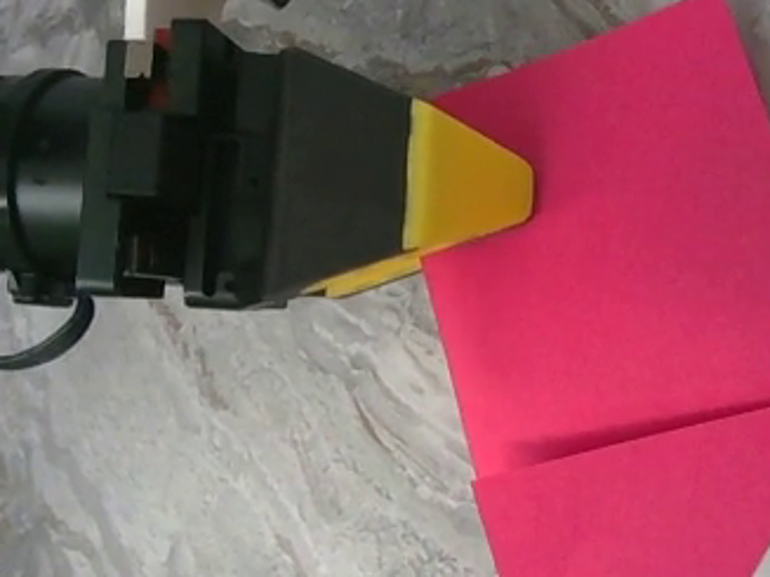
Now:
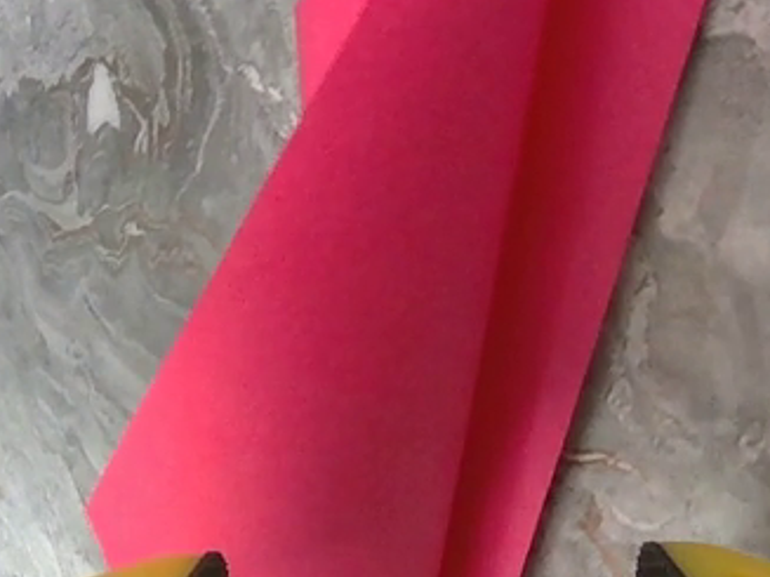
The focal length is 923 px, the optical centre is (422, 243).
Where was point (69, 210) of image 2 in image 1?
hidden
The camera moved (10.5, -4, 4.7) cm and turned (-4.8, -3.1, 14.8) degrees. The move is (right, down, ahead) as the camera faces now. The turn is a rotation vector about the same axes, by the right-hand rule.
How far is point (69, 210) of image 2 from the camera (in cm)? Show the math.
Same point in image 1: hidden, so can't triangulate
Estimated depth ≈ 25.7 cm
